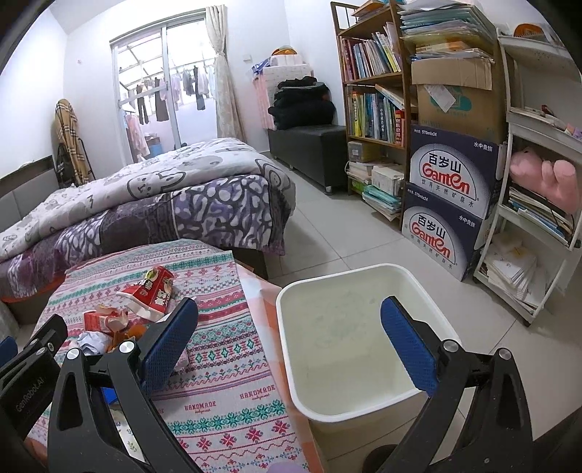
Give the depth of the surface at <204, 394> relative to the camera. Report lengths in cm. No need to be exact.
20 cm

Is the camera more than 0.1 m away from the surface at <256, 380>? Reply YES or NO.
YES

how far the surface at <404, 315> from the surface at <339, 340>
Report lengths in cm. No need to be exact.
33 cm

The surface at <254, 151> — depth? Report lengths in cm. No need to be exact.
80 cm

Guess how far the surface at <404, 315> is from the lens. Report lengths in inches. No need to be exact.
3 in

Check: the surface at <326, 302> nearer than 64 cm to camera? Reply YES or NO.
YES

